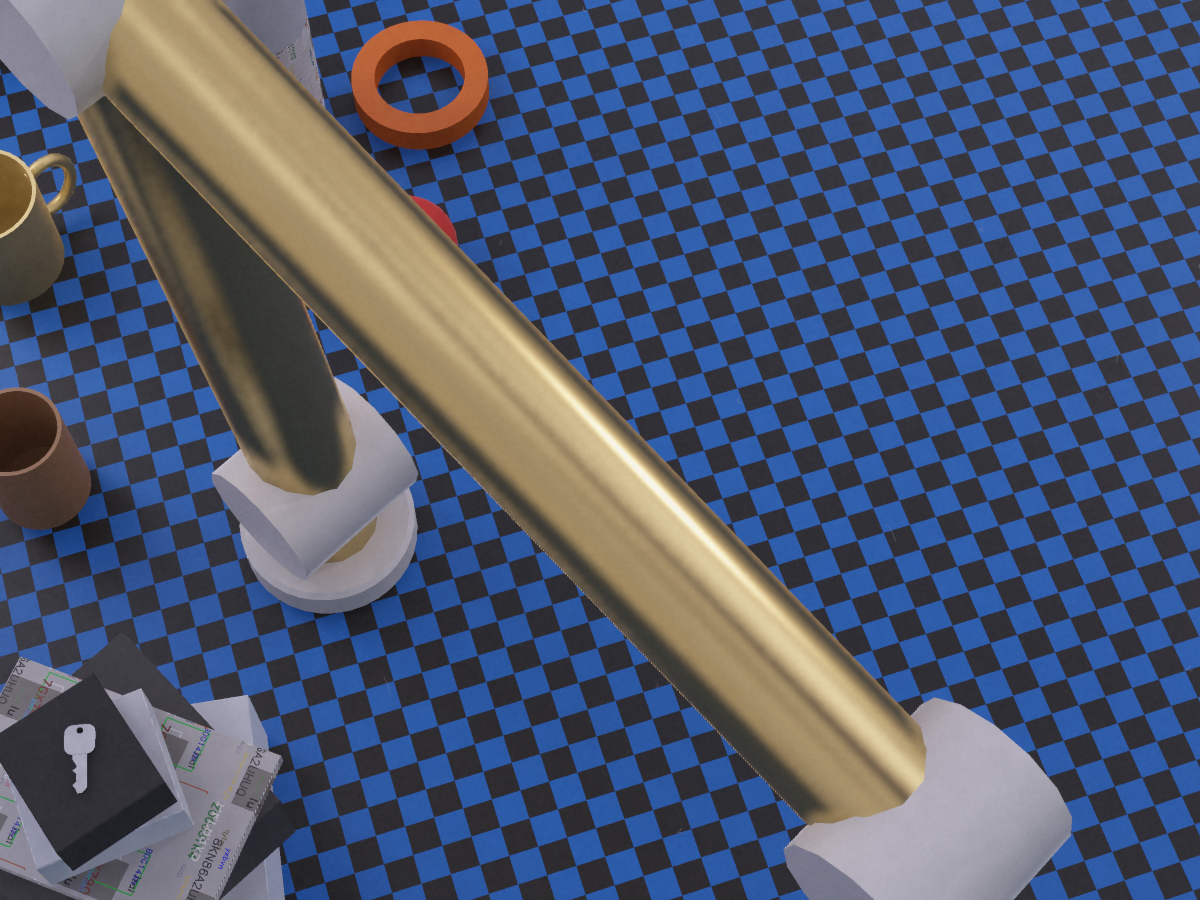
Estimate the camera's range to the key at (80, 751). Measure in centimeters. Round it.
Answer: 119 cm
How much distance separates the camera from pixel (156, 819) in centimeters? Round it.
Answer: 122 cm
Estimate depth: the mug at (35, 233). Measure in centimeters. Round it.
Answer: 158 cm
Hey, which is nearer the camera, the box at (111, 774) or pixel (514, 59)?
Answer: the box at (111, 774)
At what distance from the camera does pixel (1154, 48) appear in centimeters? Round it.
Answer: 174 cm
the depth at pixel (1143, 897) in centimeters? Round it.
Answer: 143 cm
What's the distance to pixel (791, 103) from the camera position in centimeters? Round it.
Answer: 172 cm
